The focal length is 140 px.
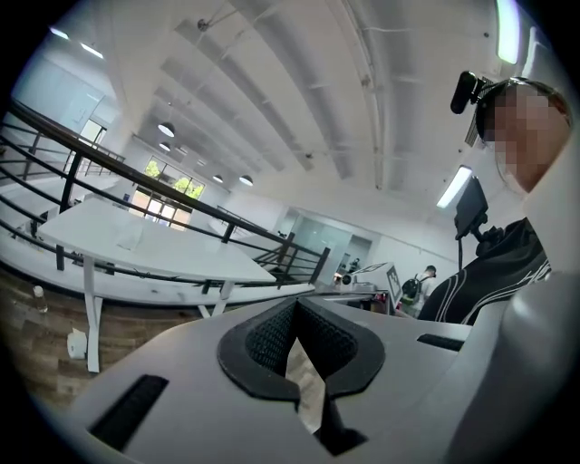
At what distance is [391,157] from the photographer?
7.477 feet

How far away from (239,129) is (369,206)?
16.158ft

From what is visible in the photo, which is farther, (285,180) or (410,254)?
(285,180)

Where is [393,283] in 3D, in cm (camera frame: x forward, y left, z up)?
(19.5, -17.1, -8.8)

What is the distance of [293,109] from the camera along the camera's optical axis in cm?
272.7

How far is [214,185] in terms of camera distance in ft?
20.99

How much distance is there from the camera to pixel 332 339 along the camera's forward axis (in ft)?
0.22

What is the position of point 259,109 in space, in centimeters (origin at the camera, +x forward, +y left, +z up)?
(285.7, 88.5, 324.7)

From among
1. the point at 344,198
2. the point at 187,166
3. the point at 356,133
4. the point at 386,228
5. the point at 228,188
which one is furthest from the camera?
the point at 228,188

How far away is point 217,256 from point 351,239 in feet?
18.31

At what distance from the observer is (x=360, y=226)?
3.70 metres

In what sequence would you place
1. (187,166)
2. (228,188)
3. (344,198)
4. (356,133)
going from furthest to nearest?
(228,188)
(187,166)
(344,198)
(356,133)

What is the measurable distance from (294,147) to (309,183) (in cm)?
140.4

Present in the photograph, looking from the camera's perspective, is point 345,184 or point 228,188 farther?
point 228,188

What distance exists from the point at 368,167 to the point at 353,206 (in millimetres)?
1219

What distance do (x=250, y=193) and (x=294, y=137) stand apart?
3509 millimetres

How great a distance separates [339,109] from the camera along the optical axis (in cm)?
222.2

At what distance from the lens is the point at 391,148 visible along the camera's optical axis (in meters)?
2.20

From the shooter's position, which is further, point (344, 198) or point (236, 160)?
point (236, 160)

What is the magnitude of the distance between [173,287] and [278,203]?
476.5 centimetres

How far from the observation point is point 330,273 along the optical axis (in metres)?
5.52

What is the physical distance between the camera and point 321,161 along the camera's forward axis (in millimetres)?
4342

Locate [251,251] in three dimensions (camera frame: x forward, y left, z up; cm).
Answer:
(372.0, 116.3, -55.3)
